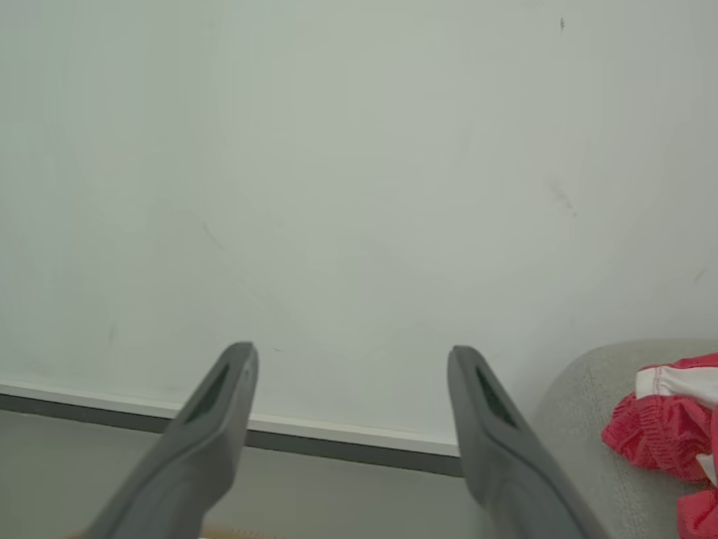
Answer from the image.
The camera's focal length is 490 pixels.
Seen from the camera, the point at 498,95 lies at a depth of 51.6 centimeters.
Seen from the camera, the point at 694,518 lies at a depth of 21.5 centimeters.
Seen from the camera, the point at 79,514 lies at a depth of 66.5 centimeters.
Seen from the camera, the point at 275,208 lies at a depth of 61.9 centimeters.
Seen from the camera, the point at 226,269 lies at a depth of 67.0 centimeters.
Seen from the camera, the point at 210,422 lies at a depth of 8.3 centimeters.
